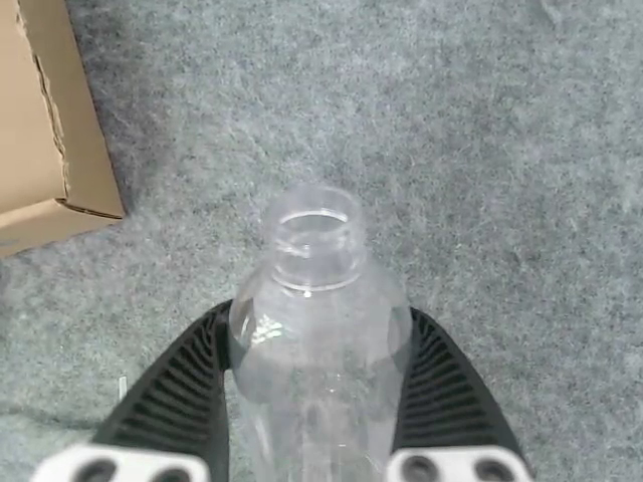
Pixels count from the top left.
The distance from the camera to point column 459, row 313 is 21 cm.
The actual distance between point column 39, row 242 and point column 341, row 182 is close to 14 cm.
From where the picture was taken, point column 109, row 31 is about 22 cm away.
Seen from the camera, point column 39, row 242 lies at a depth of 20 cm.
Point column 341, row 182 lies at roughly 21 cm from the camera.
